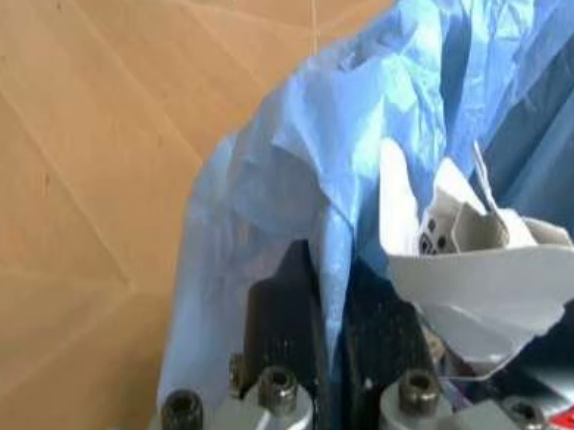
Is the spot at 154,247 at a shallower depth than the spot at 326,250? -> no
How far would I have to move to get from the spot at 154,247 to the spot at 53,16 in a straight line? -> about 321 mm
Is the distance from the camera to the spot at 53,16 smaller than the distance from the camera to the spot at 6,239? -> no
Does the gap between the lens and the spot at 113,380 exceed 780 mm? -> no
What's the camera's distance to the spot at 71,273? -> about 470 mm
